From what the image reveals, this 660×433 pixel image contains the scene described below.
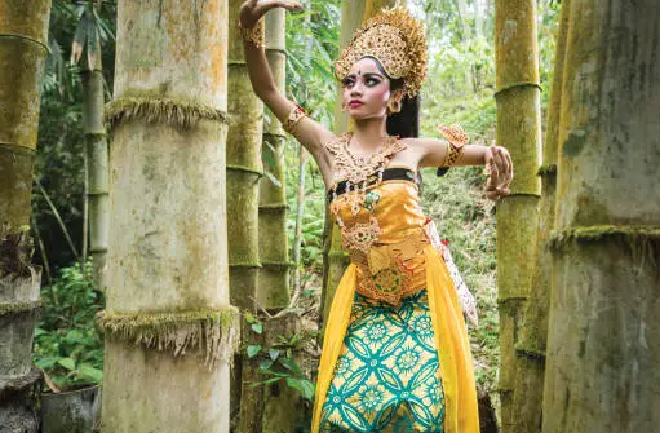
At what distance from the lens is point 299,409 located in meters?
2.51

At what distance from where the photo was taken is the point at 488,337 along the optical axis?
5.33 meters

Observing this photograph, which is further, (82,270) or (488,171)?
(82,270)

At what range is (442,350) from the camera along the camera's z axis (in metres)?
2.10

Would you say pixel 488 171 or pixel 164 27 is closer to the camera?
pixel 164 27

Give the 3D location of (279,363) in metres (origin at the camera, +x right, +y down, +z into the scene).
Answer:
(-0.21, 0.61, 2.51)

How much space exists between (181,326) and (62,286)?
246 inches

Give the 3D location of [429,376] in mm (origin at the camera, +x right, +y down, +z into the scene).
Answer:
(333, 536, 2041)

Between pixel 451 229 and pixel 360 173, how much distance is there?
4.74 m

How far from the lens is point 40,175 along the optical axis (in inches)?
282

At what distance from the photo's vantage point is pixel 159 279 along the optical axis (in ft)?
4.40

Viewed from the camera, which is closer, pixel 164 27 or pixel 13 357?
pixel 164 27

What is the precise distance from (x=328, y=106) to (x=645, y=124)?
4.65 metres

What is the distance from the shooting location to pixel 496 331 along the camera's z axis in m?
5.42

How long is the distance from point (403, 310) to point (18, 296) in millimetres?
1815

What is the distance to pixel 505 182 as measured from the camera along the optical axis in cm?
224

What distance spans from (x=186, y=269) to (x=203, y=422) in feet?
1.12

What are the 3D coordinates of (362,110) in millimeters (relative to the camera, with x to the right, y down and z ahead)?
(122, -399, 2318)

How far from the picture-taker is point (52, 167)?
23.8 feet

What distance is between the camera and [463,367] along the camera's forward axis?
2109 millimetres

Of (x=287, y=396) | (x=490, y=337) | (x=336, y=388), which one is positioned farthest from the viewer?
(x=490, y=337)

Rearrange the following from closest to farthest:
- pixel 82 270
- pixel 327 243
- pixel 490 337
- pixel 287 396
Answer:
1. pixel 287 396
2. pixel 327 243
3. pixel 490 337
4. pixel 82 270

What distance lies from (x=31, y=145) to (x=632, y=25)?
2.68 m
